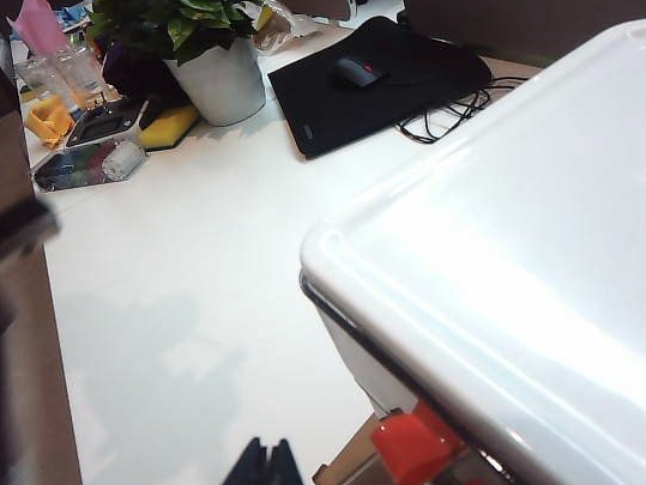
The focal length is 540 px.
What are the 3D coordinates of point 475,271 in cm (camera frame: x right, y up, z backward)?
(4.0, -0.8, -14.4)

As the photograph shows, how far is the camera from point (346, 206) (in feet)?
0.604

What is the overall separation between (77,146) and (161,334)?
602 millimetres

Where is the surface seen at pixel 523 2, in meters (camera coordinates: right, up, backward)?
(0.254, 0.305, -0.701)

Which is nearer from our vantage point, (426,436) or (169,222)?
(426,436)

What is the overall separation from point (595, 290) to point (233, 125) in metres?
0.881

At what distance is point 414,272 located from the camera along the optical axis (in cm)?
15.0

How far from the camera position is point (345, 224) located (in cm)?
17.6

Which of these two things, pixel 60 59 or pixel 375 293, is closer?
pixel 375 293

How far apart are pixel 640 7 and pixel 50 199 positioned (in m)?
0.922

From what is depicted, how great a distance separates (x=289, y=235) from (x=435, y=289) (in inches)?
19.49

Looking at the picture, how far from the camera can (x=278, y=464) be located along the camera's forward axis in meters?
0.090

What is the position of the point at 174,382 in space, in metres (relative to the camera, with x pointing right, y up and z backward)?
(-0.138, -0.131, -0.507)

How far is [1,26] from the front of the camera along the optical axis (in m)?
3.110

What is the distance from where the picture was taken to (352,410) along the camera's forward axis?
0.417 metres

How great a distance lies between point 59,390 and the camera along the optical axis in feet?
1.814

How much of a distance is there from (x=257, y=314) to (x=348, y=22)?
84.2 centimetres

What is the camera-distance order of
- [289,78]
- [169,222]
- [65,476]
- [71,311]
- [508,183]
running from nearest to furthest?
[508,183] → [65,476] → [71,311] → [169,222] → [289,78]

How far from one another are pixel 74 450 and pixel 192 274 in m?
0.222

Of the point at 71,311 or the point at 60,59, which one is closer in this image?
the point at 71,311

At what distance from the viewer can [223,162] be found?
33.53 inches

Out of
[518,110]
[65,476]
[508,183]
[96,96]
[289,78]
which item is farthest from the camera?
[96,96]

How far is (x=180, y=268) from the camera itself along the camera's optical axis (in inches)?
25.81
